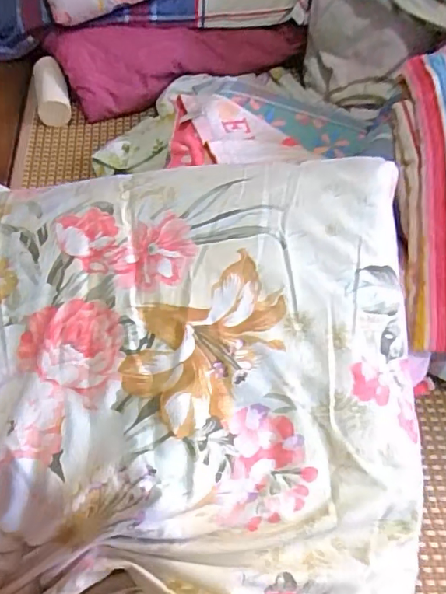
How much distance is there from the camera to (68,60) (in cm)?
85.7

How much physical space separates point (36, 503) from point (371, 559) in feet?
0.941

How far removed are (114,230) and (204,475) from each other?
24.6 centimetres

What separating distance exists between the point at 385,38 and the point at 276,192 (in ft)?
1.650

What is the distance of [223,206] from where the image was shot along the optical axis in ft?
1.596

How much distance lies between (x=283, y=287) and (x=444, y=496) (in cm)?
36.2

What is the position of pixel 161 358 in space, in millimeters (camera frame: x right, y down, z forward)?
(-57, 55, 431)

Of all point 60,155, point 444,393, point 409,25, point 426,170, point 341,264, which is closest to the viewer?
point 341,264

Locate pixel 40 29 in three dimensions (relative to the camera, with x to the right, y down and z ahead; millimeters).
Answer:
(-334, -479, 894)

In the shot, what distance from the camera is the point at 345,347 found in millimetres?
449

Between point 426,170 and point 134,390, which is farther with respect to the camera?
point 426,170

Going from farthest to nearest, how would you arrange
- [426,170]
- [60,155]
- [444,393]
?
[60,155] → [444,393] → [426,170]

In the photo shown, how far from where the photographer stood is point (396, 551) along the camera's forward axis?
0.430m

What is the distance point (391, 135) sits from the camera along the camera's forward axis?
656 millimetres

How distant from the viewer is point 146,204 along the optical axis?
501 millimetres

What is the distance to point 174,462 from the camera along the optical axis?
15.63 inches

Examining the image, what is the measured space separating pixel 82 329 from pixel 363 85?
2.159 feet

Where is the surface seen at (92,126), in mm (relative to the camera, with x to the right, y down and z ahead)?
(-243, -306, 901)

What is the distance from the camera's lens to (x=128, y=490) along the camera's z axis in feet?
1.292

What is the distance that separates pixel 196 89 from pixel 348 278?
0.552 metres

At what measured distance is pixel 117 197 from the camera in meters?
0.509

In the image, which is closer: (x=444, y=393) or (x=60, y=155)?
(x=444, y=393)
